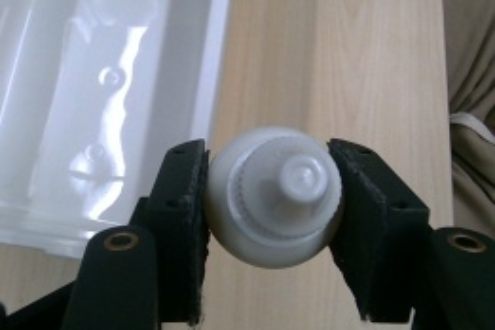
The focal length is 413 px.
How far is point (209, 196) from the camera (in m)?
0.091
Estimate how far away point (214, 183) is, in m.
0.090
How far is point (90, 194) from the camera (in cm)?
28.7
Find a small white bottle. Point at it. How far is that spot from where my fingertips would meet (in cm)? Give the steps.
Where the fingertips would meet: at (266, 173), depth ≈ 11.4 cm
Small white bottle: at (276, 204), depth ≈ 7.9 cm
Forward = object depth - fingertip depth = 7.9 - 11.4 = -3.5 cm
Right of the fingertips ≈ -0.1 cm
Down from the fingertips ≈ 0.4 cm
Straight-line distance = √(forward² + right² + down²) = √((-3.5)² + (-0.1)² + 0.4²) = 3.5 cm
